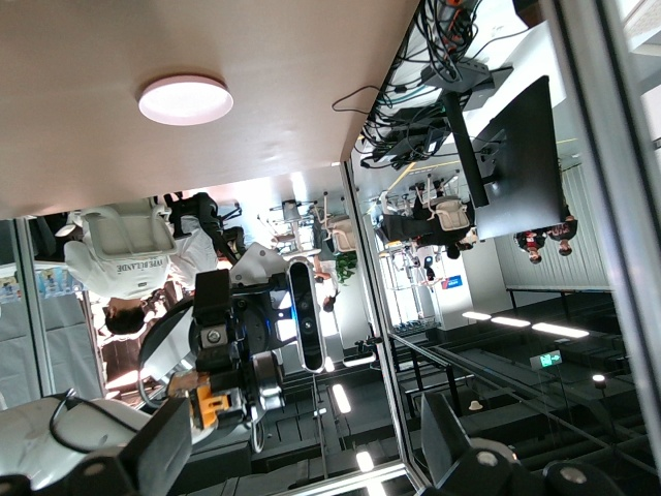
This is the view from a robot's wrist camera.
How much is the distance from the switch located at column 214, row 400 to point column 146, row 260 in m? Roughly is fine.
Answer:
1.57 m.
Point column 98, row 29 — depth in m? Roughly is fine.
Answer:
0.57 m.
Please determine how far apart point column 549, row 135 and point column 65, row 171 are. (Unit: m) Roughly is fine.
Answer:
1.14 m.
